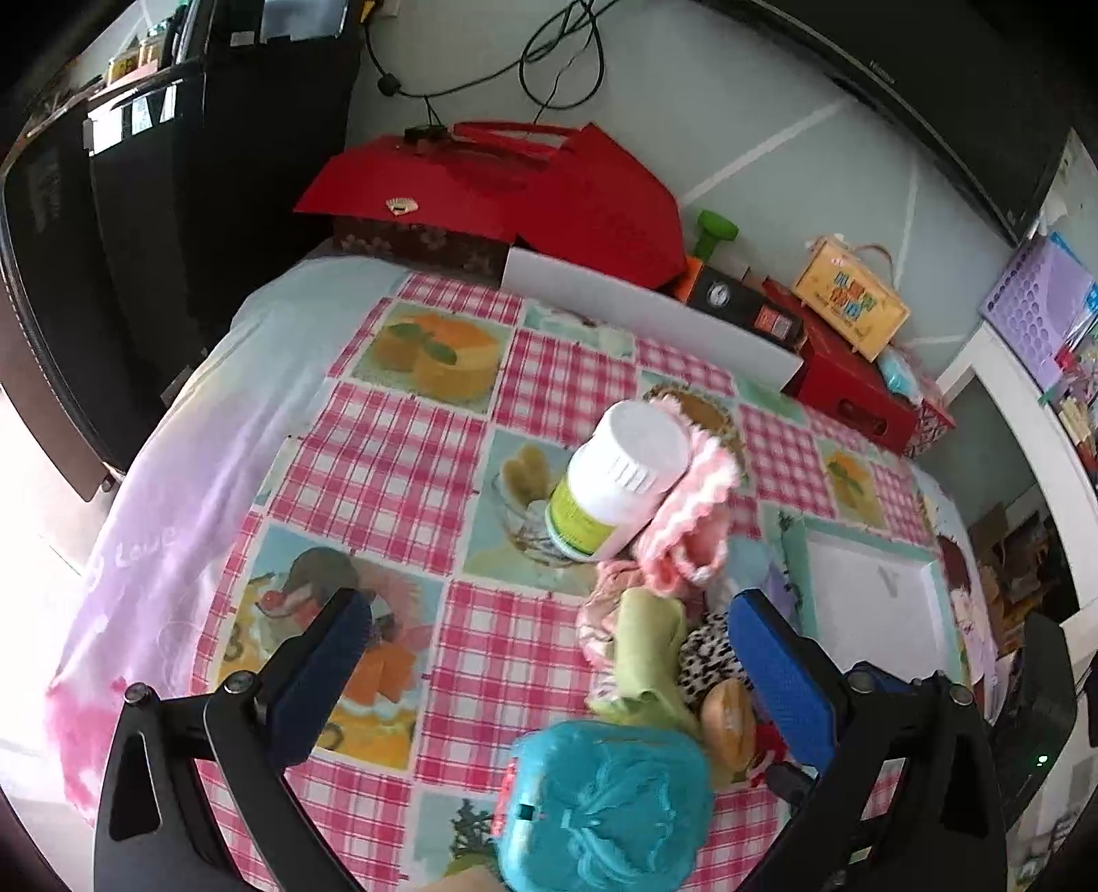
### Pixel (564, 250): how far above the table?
3.9 centimetres

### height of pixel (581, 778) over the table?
8.2 centimetres

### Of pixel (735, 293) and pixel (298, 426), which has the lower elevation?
Pixel (298, 426)

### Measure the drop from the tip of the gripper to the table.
11.3 centimetres

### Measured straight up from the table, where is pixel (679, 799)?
8.7 centimetres

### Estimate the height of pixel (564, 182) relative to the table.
11.6 centimetres

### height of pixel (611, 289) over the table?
1.9 centimetres

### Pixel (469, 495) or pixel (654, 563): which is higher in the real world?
Pixel (654, 563)

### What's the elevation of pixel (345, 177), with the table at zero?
4.6 centimetres

